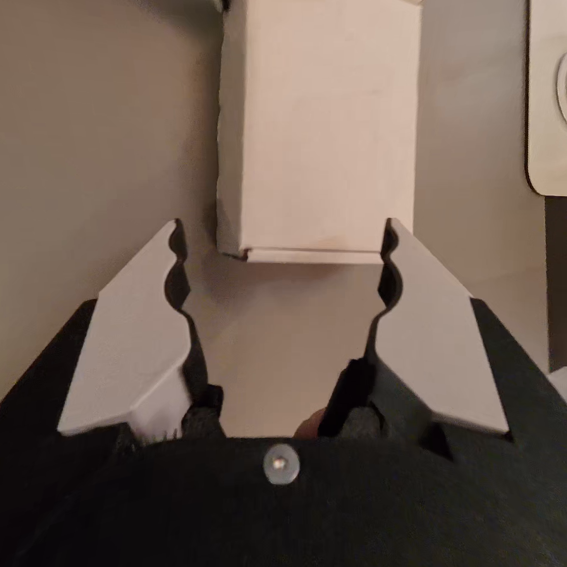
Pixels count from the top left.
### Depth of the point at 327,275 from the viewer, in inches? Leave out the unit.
8.9

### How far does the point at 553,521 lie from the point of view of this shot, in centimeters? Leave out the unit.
5.1

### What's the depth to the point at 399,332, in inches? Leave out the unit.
3.1

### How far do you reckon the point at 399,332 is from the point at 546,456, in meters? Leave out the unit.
0.033

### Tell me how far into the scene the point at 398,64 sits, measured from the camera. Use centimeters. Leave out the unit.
16.2

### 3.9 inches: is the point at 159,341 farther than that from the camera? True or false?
false

